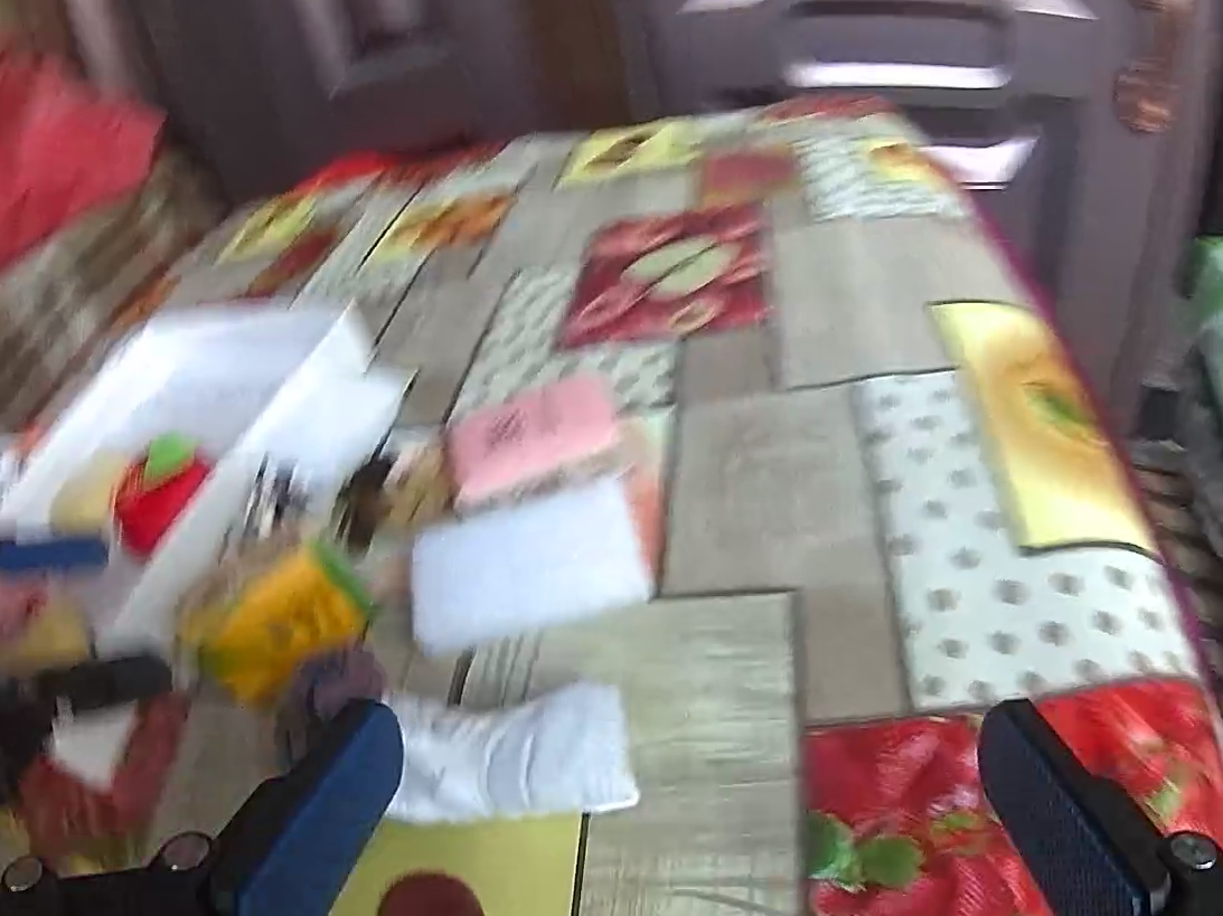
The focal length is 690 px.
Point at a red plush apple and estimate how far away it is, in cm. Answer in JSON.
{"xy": [159, 485], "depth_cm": 26.3}
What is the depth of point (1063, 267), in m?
0.894
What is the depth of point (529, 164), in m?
0.590
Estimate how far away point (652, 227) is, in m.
0.455
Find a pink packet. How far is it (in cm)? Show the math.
Location: (507, 445)
Edge pixels: (451, 469), (612, 403)
Span in the image = sqrt((612 - 451)^2 + (469 - 403)^2) = 174 px
Real span: about 7.4 cm
Distance = focal length * real span / span in the image = 690 * 7.4 / 174 = 29.3 cm
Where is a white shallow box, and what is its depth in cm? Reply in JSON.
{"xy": [234, 395], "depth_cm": 39.3}
